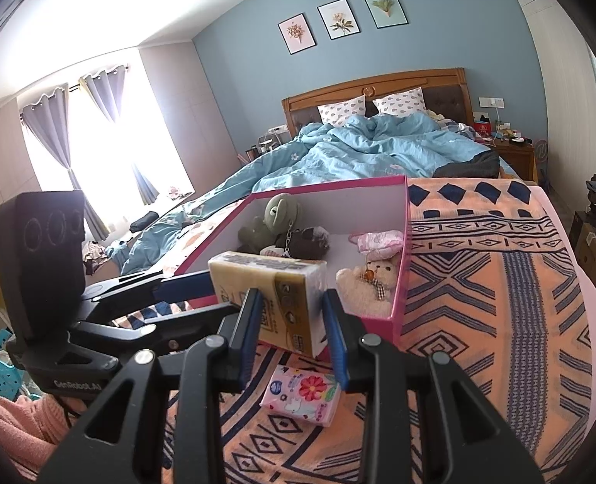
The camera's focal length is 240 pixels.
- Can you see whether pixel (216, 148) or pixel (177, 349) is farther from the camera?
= pixel (216, 148)
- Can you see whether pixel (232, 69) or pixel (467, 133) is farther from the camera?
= pixel (232, 69)
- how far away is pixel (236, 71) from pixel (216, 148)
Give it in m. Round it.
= 1.0
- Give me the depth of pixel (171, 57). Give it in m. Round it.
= 1.9
